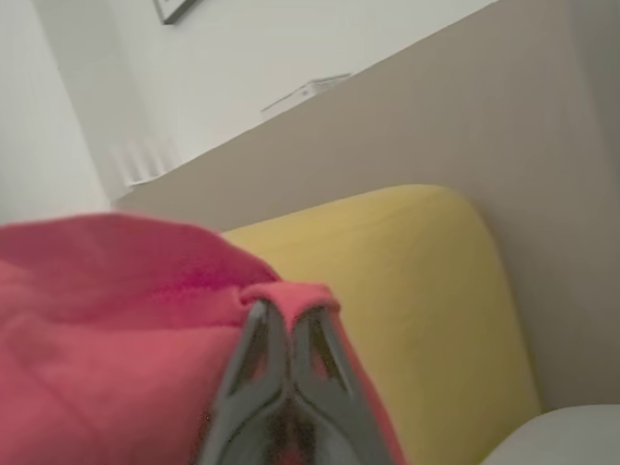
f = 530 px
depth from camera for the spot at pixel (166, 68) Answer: 1.82 m.
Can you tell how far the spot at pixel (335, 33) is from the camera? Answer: 1.32 m.
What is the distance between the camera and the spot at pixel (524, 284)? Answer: 0.90 m.
